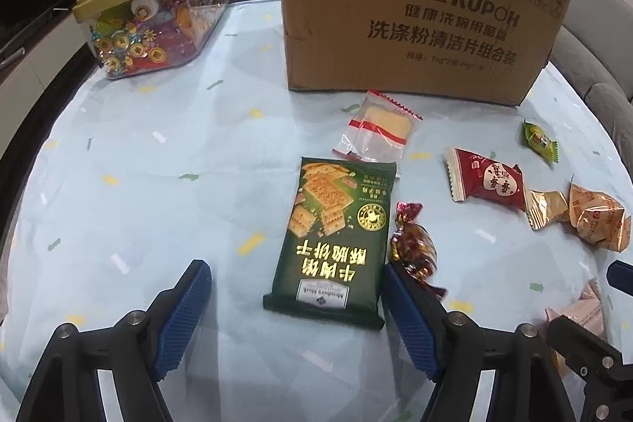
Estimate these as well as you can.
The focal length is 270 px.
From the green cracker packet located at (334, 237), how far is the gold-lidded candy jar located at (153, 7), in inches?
9.2 in
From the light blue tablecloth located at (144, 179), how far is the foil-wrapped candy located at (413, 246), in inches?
6.2 in
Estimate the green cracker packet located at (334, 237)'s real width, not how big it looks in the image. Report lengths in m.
0.045 m
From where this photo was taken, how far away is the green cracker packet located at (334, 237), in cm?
11.4 cm
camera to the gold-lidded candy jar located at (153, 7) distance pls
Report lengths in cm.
17.0 cm
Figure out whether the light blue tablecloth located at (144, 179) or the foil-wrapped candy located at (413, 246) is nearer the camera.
The foil-wrapped candy
